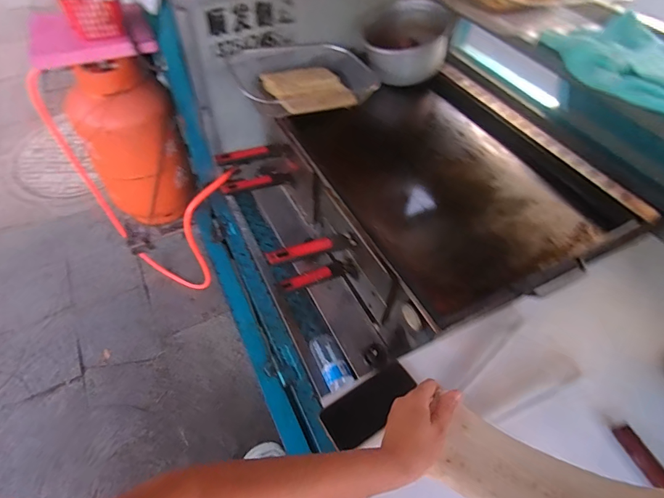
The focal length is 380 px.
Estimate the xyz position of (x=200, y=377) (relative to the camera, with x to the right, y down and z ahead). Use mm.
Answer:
(-512, 499, 1439)

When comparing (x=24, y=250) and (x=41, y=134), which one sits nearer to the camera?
(x=24, y=250)

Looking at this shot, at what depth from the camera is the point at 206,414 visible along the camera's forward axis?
4.531 feet

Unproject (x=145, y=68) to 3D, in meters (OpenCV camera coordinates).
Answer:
(-0.517, -0.501, 1.023)

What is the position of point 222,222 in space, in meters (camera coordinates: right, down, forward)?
(-0.355, -0.086, 1.209)

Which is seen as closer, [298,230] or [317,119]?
[317,119]

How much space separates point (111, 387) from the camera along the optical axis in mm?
1396

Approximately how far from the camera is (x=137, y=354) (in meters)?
1.47

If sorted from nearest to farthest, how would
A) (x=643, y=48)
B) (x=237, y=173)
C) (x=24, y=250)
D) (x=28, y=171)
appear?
(x=643, y=48) → (x=237, y=173) → (x=24, y=250) → (x=28, y=171)

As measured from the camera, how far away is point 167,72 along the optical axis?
3.379ft

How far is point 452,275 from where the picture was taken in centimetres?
72.3

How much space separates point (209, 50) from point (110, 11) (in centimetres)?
25.1

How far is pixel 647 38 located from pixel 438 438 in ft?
2.84

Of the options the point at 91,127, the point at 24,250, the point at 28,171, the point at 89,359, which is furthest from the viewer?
the point at 28,171

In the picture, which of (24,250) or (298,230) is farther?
(24,250)

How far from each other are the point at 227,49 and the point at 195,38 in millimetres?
87

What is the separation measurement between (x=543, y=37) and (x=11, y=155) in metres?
2.61

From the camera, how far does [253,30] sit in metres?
1.00

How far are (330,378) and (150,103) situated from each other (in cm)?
93.5

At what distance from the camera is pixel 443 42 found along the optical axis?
1052mm

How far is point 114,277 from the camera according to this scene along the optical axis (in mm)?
1645

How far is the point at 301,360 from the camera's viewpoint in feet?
3.07

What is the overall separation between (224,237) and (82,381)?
2.821 ft
